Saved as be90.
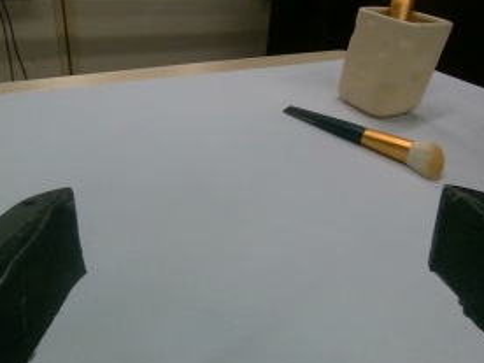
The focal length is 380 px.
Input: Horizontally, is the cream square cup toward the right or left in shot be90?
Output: right
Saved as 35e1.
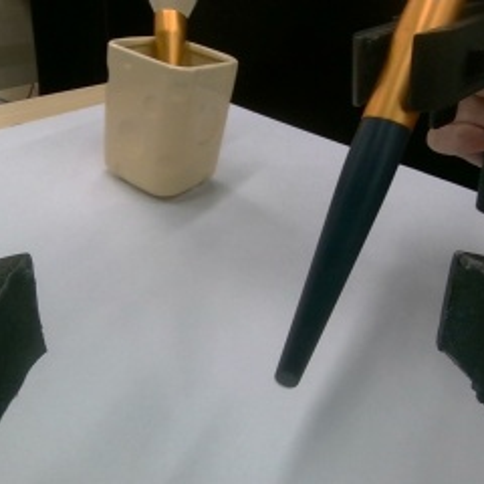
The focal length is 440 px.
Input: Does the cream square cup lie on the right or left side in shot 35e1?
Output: left
